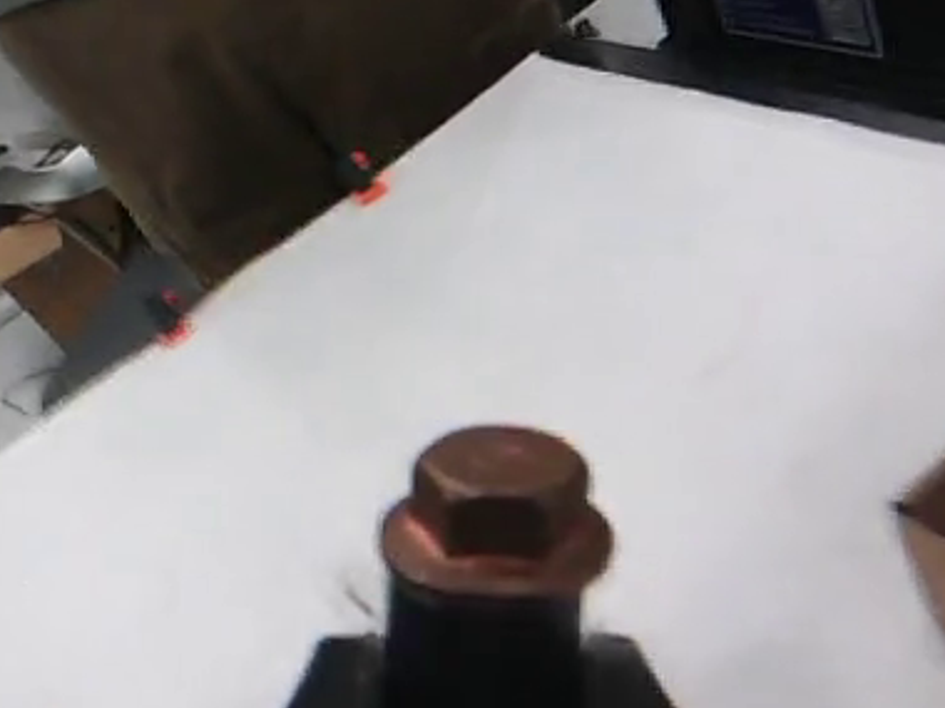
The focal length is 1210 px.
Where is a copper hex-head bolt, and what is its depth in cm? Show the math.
Position in the image: (496, 517)
Endpoints: (394, 511), (595, 511)
Size in pixels = 595 - 394 = 201 px
Actual size ~ 1.7 cm
Depth = focal length * actual size / size in pixels = 1210 * 1.7 / 201 = 10.2 cm
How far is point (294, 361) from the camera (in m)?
0.581
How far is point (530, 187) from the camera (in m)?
0.608
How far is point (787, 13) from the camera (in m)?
0.637
